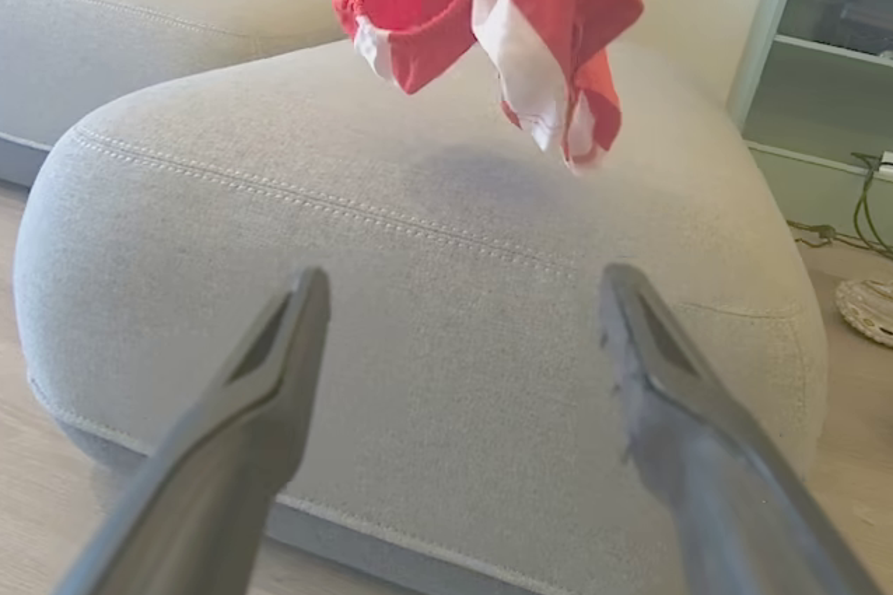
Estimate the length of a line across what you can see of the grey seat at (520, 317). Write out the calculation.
Real span ≈ 53.2 cm
Endpoints: (57, 148), (819, 426)
Apparent span = √((819 - 57)² + (426 - 148)²) = 811 px
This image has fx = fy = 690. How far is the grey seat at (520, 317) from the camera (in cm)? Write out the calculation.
Depth = focal length × real span / apparent span = 690 × 53.2 / 811 = 45.3 cm
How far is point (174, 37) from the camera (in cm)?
87.0
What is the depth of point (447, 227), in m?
0.419
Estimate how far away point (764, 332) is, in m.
0.402
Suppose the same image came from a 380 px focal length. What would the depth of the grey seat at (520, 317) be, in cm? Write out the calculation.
Depth = focal length × real span / apparent span = 380 × 53.2 / 811 = 24.9 cm
